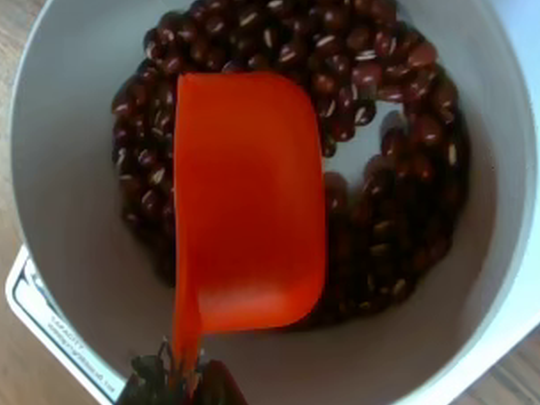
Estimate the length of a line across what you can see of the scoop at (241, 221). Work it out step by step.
Physical size: about 3.5 cm
Edge pixels: (175, 221), (323, 222)
Apparent size = sqrt((323 - 175)^2 + (222 - 221)^2) = 148 px
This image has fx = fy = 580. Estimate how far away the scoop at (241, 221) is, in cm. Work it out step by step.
Distance from the camera = focal length * physical size / apparent size = 580 * 3.5 / 148 = 13.7 cm
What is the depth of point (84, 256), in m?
0.160
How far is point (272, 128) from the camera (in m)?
0.132
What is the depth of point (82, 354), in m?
0.240
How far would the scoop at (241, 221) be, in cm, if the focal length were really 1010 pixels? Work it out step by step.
Distance from the camera = focal length * physical size / apparent size = 1010 * 3.5 / 148 = 23.9 cm
